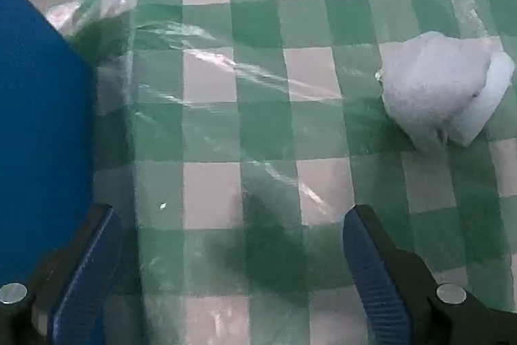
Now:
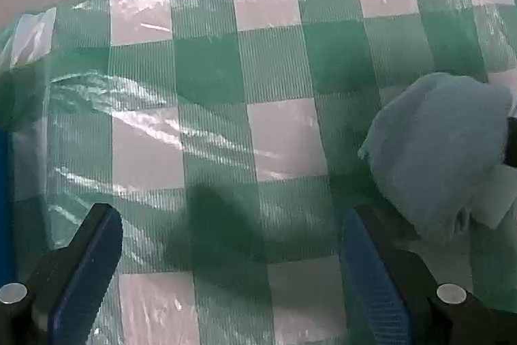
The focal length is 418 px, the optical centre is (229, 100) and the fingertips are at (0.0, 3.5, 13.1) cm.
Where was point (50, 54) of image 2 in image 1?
[135, 8]
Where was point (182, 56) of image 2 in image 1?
[237, 14]
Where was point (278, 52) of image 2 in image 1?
[307, 15]
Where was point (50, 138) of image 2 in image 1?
[134, 64]
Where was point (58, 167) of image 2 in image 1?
[141, 84]
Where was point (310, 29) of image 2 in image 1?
[329, 1]
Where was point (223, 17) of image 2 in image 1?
out of view
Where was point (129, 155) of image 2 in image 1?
[196, 78]
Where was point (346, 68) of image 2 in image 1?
[356, 28]
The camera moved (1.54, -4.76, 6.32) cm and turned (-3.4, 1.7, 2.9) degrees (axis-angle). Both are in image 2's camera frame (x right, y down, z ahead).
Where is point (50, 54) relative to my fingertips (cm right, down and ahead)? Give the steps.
Match in image 1: (135, 8)
Lens distortion: large, but it has little effect on this depth
Without the rotation = (135, 8) rotated by (3.4, -1.7, -2.9) degrees = (115, -14)
Disparity in y = -14 − 54 = -68 px
Pixels from centre = -14 − 100 = -114 px
Depth = (focal length × move down − pixels from centre × move ahead) / disparity = (418 × (-4.76) − (-114) × 6.32) / (-68) = (-1989.68 − (-720.48)) / (-68) = -1269.2 / (-68) = 18.7 cm
Right of the camera ≈ -8.6 cm
Down from the camera ≈ -2.2 cm
From the fingertips = (right, down, depth) − fingertips = (-8.6, -2.2, 18.7) − (0.0, 3.5, 13.1) = (-8.6, -5.7, 5.6) cm
Would closing now pinch that exact spot? no
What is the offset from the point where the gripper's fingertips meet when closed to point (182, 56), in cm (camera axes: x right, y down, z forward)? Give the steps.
Match in image 1: (237, 14)
Lens distortion: small
Without the rotation = (237, 14) rotated by (3.4, -1.7, -2.9) degrees = (220, -12)
Disparity in y = -12 − 56 = -68 px
Pixels from centre = -12 − 100 = -112 px
Depth = (focal length × move down − pixels from centre × move ahead) / disparity = (418 × (-4.76) − (-112) × 6.32) / (-68) = (-1989.68 − (-707.84)) / (-68) = -1281.84 / (-68) = 18.9 cm
Right of the camera = (x − centre x) × depth / focal length = (182 − 229) × 18.9 / 418 = -2.1 cm
Down from the camera = (y − centre y) × depth / focal length = (56 − 100) × 18.9 / 418 = -2.0 cm
From the fingertips = (right, down, depth) − fingertips = (-2.1, -2.0, 18.9) − (0.0, 3.5, 13.1) = (-2.1, -5.5, 5.8) cm
Would closing now pinch that exact spot? no
